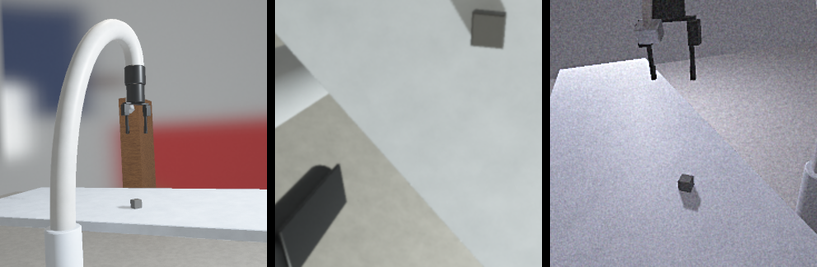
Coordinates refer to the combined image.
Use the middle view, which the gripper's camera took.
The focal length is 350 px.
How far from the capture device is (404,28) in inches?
12.84

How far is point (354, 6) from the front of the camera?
13.05 inches

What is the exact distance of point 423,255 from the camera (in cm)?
157.6

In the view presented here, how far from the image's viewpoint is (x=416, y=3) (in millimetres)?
313

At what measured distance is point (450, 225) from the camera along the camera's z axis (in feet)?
1.343
